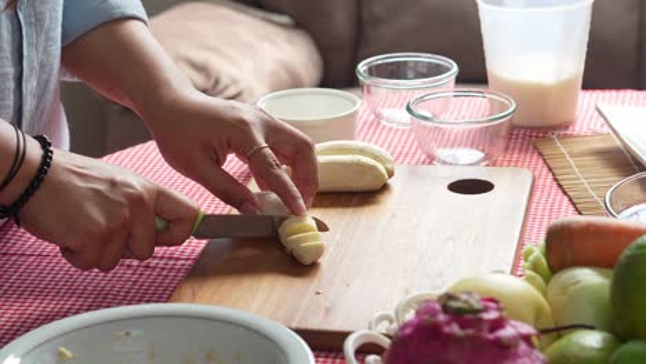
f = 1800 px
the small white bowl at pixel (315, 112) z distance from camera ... 220 centimeters
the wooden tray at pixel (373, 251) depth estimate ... 181 centimeters
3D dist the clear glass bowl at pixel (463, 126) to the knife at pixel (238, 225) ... 36 centimeters
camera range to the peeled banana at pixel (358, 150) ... 200 centimeters
